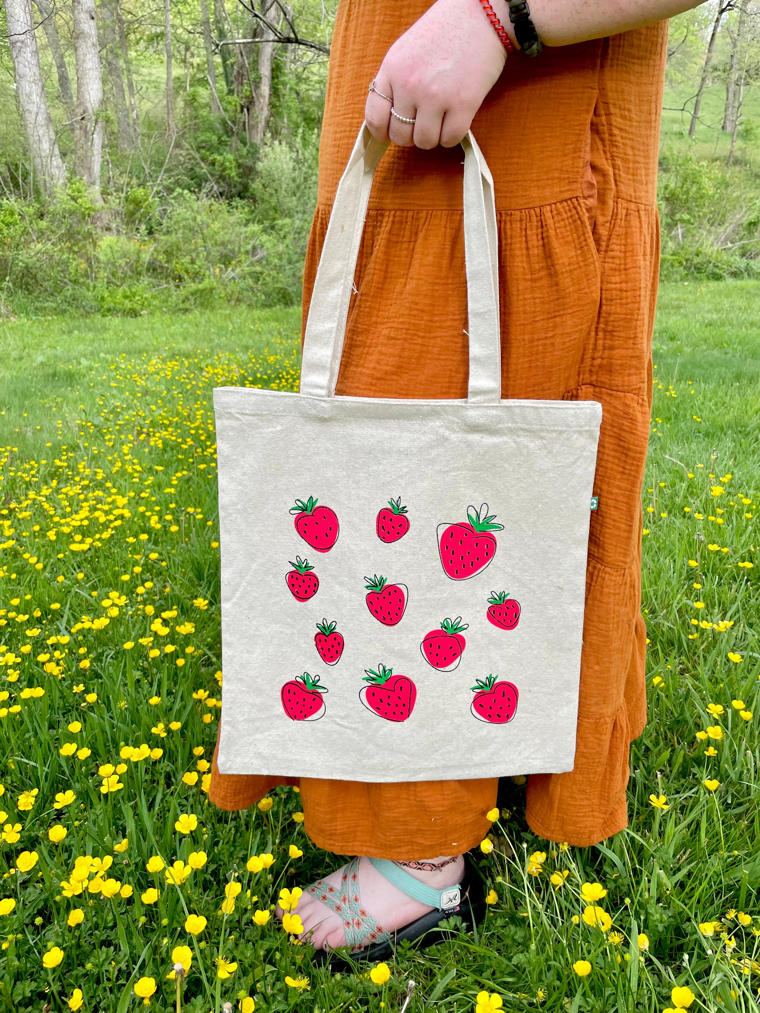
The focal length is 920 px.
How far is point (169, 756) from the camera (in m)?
1.24
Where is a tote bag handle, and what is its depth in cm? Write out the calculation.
Location: (346, 263)
Edge pixels: (316, 395), (484, 160)
Size in the image = sqrt((484 - 316)^2 + (395 - 160)^2) = 289 px
Actual size ≈ 26.3 cm
Distance from the camera = focal length * actual size / size in the image = 920 * 26.3 / 289 = 83.7 cm
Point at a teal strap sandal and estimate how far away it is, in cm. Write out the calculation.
Location: (361, 917)
Edge pixels: (308, 892), (460, 891)
Size in the image = sqrt((460 - 308)^2 + (892 - 891)^2) = 152 px
Actual size ≈ 16.7 cm
Distance from the camera = focal length * actual size / size in the image = 920 * 16.7 / 152 = 101.1 cm
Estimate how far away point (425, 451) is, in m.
0.84
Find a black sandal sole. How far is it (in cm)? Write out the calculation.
Location: (418, 927)
Edge pixels: (319, 965), (481, 892)
Size in the image = sqrt((481 - 319)^2 + (965 - 892)^2) = 178 px
Actual size ≈ 19.7 cm
Distance from the camera = focal length * actual size / size in the image = 920 * 19.7 / 178 = 101.8 cm
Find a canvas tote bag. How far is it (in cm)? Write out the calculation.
Location: (401, 548)
Edge pixels: (381, 148), (391, 781)
Size in the image = sqrt((391 - 381)^2 + (781 - 148)^2) = 633 px
Actual size ≈ 60.9 cm
Distance from the camera = focal length * actual size / size in the image = 920 * 60.9 / 633 = 88.5 cm
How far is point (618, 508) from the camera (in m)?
0.91
